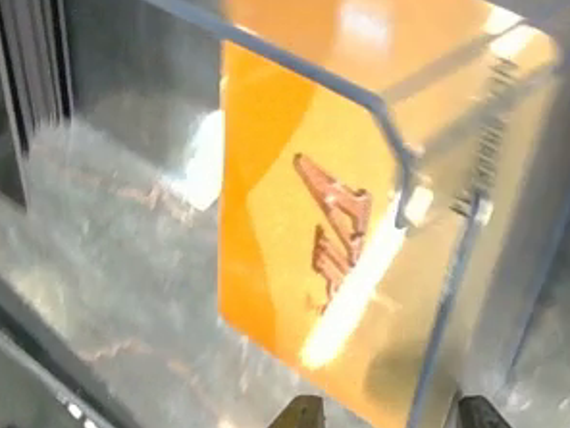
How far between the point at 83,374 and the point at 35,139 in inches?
4.00

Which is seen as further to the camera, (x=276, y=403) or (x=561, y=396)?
(x=276, y=403)

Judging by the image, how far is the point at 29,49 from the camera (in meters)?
0.238

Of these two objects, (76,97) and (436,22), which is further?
(76,97)

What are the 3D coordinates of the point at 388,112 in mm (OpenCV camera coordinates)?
(15, -14, 122)

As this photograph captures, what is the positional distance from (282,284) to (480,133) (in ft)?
0.181

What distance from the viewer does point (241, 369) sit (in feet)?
0.793

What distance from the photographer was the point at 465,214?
0.125 meters

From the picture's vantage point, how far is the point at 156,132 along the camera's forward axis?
21.7cm

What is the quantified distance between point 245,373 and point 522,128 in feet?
0.473

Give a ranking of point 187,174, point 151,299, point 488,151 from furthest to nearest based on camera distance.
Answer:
point 151,299, point 187,174, point 488,151

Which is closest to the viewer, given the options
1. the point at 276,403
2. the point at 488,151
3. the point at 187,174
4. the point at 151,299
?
the point at 488,151

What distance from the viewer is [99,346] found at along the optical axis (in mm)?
300

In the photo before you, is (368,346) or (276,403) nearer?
(368,346)

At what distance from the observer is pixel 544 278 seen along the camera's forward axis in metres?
0.151

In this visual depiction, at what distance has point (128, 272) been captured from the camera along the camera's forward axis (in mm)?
260

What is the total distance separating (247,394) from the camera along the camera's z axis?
24.5cm

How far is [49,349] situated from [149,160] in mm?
138

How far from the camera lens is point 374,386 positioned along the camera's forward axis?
0.508 ft

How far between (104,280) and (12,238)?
0.051 m

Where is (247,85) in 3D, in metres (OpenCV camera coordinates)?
(-0.006, -0.021, 0.143)

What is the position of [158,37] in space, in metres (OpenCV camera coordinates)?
(-0.027, -0.039, 0.199)
